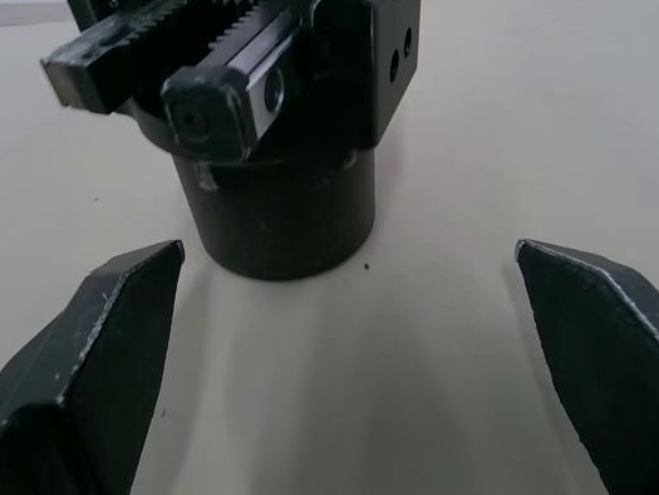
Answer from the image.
**depth of the spot at (219, 376)**
It's roughly 10.9 centimeters from the lens.

**Looking at this photo, what's the depth of the spot at (196, 130)?**
The camera is 6.3 centimeters from the spot at (196, 130).

**Can you measure the spot at (329, 479) to the spot at (219, 376)?**
Around 3.2 centimeters, point to point.

**Estimate the true distance between the spot at (196, 130) and the spot at (326, 68).**
Straight line: 2.0 centimeters.

**How much is the distance from the spot at (339, 474) to the spot at (549, 424)?**
Roughly 4.0 centimeters.

